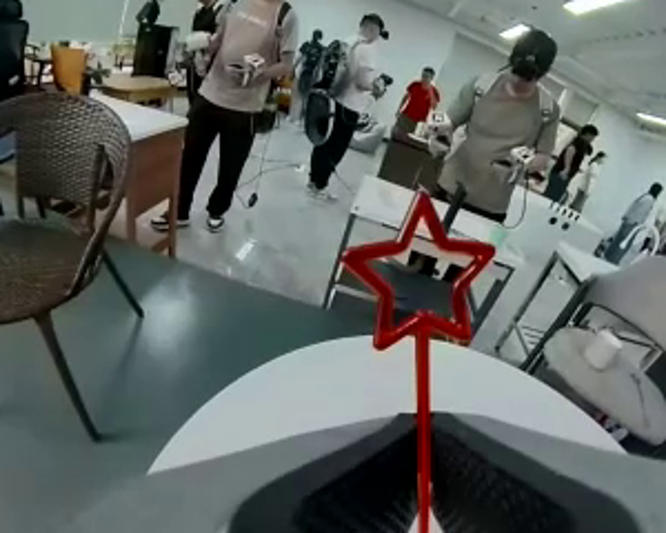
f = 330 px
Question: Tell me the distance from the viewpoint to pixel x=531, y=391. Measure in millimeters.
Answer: I'd say 360 mm.

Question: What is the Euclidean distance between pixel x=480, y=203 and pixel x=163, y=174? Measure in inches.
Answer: Around 60.4 in.

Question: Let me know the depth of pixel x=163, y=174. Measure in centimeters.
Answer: Approximately 152.3 cm.

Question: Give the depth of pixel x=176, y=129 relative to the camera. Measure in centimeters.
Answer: Roughly 148.3 cm from the viewpoint.

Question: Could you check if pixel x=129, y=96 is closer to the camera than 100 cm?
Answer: no

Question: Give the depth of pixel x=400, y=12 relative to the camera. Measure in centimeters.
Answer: Close to 466.5 cm.

